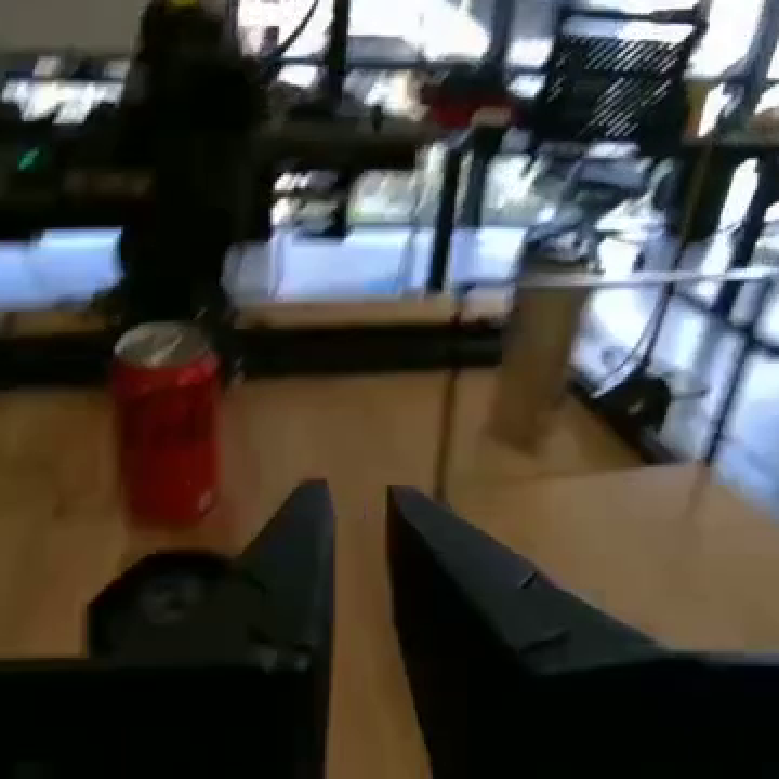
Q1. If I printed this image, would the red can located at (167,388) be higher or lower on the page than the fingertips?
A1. higher

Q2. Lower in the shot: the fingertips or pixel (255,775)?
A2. pixel (255,775)

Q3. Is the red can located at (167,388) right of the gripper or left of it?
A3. left

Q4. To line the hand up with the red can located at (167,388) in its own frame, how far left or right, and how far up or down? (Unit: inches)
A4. left: 3.7in, down: 3.5in

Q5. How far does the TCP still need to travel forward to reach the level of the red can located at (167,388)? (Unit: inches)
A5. 11.5in

